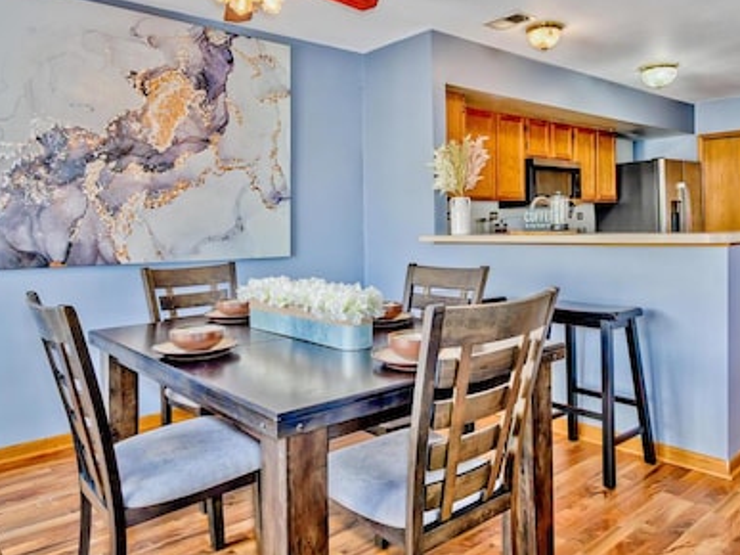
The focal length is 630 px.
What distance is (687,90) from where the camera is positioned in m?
5.65

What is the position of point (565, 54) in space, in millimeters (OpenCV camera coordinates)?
(1442, -1646, 4426)

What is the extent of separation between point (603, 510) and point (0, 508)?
241 centimetres

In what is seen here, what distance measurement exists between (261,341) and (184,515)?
952mm

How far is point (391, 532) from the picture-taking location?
5.17 feet

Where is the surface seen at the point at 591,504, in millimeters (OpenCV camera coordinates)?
(889, 895, 2550)

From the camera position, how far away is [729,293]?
267cm

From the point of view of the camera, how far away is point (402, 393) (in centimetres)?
154

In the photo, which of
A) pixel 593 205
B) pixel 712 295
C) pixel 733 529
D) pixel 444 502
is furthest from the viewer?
pixel 593 205

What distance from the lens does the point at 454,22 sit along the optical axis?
12.0 ft

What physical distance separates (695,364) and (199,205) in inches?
106

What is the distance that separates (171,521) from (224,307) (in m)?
0.85

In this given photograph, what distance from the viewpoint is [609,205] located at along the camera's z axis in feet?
20.9

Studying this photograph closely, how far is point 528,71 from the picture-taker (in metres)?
4.50

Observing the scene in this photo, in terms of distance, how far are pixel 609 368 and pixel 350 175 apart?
2279mm

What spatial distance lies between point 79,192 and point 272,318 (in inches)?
64.9

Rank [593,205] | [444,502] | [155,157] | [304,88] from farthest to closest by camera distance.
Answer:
[593,205], [304,88], [155,157], [444,502]

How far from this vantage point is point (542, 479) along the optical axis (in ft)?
6.60

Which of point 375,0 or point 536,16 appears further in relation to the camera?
point 536,16

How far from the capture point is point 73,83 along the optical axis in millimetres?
3162

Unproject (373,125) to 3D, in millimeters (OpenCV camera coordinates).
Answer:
(31, -1066, 4299)

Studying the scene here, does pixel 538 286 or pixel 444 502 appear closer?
pixel 444 502

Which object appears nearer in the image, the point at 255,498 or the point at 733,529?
the point at 255,498
